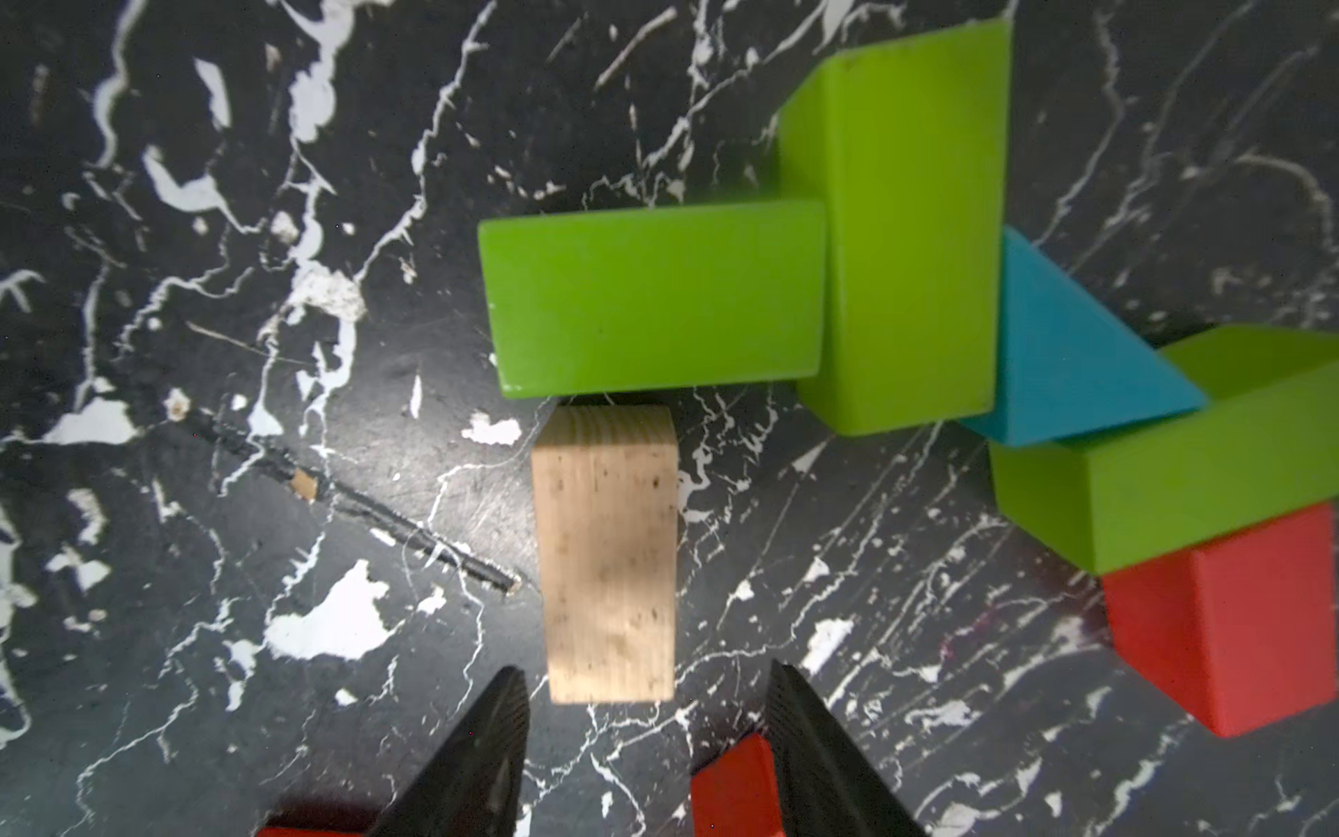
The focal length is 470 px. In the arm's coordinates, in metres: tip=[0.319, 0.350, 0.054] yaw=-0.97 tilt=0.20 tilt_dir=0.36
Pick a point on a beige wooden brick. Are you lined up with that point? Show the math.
Beige wooden brick: pixel (604, 550)
Going straight down, the gripper lands at: (653, 645)
Offset right in the picture ≈ -0.011 m
Offset up in the picture ≈ 0.023 m
Picture right, in the arm's axes = (cos(yaw), sin(yaw)) = (cos(-0.97), sin(-0.97)) = (0.565, -0.825)
Picture up, in the arm's axes = (-sin(yaw), cos(yaw)) = (0.825, 0.565)
Move = offset right × picture right + offset up × picture up = -0.011 × (0.565, -0.825) + 0.023 × (0.825, 0.565) = (0.013, 0.022) m
Goal = tip + move = (0.319, 0.350) + (0.013, 0.022) = (0.332, 0.372) m
Distance to move = √(0.013² + 0.022²) = 0.026 m
Lined up (within 0.02 m)? 0.026 ≥ 0.02, so no
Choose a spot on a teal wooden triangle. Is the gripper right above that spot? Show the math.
Teal wooden triangle: pixel (1065, 354)
Going straight down, the gripper lands at: (653, 645)
Offset right in the picture ≈ 0.078 m
Offset up in the picture ≈ 0.063 m
Picture right, in the arm's axes = (cos(yaw), sin(yaw)) = (cos(-0.97), sin(-0.97)) = (0.565, -0.825)
Picture up, in the arm's axes = (-sin(yaw), cos(yaw)) = (0.825, 0.565)
Move = offset right × picture right + offset up × picture up = 0.078 × (0.565, -0.825) + 0.063 × (0.825, 0.565) = (0.096, -0.029) m
Goal = tip + move = (0.319, 0.350) + (0.096, -0.029) = (0.415, 0.321) m
Distance to move = √(0.096² + (-0.029)²) = 0.100 m
Lined up (within 0.02 m)? 0.100 ≥ 0.02, so no
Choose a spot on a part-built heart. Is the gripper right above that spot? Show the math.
Part-built heart: pixel (906, 217)
Going straight down, the gripper lands at: (653, 645)
Offset right in the picture ≈ 0.044 m
Offset up in the picture ≈ 0.085 m
Picture right, in the arm's axes = (cos(yaw), sin(yaw)) = (cos(-0.97), sin(-0.97)) = (0.565, -0.825)
Picture up, in the arm's axes = (-sin(yaw), cos(yaw)) = (0.825, 0.565)
Move = offset right × picture right + offset up × picture up = 0.044 × (0.565, -0.825) + 0.085 × (0.825, 0.565) = (0.095, 0.012) m
Goal = tip + move = (0.319, 0.350) + (0.095, 0.012) = (0.414, 0.362) m
Distance to move = √(0.095² + 0.012²) = 0.096 m
Lined up (within 0.02 m)? 0.096 ≥ 0.02, so no
